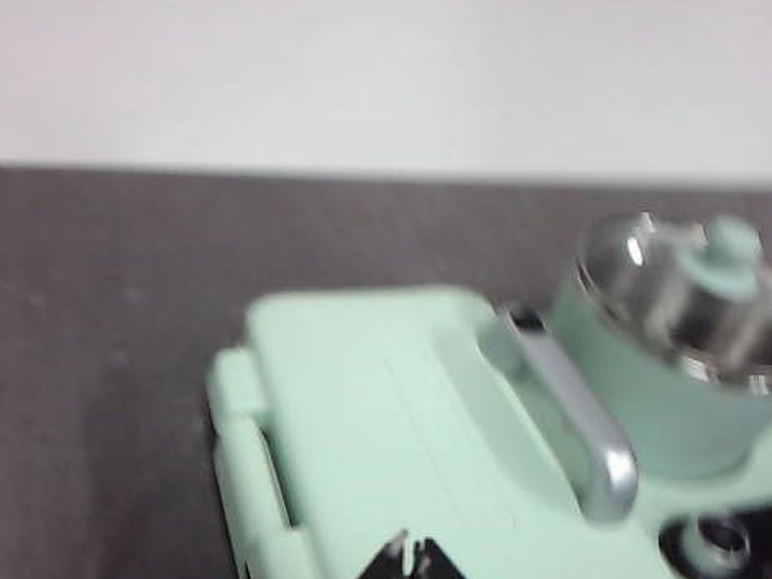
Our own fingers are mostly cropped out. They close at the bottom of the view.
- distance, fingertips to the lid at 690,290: 14.4 inches
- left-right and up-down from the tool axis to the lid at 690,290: 6.4 inches to the right and 1.2 inches down
